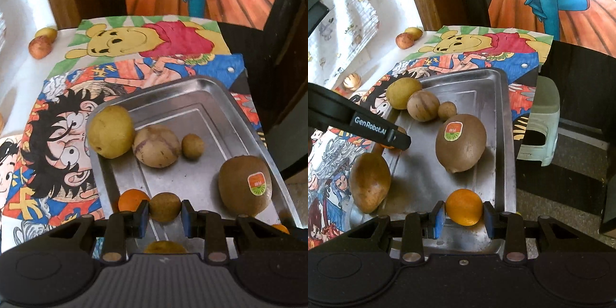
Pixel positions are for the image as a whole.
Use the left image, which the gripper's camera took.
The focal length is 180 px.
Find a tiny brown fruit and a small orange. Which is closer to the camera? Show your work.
Tiny brown fruit: at (192, 146), depth ≈ 19.6 cm
Small orange: at (131, 199), depth ≈ 16.9 cm
Comparison: 16.9 < 19.6
Closer to the camera: small orange
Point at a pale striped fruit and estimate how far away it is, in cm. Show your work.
Position in the image: (156, 146)
Edges: (134, 141), (180, 152)
Span in the image = √((180 - 134)² + (152 - 141)²) = 47 px
Physical span ≈ 5.1 cm
Distance from the camera = focal length · physical span / span in the image = 180 · 5.1 / 47 = 19.5 cm
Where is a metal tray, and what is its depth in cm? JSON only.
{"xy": [211, 83], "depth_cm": 24.2}
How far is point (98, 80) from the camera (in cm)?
26.1
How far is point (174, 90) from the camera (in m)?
0.245
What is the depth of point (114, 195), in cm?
18.9
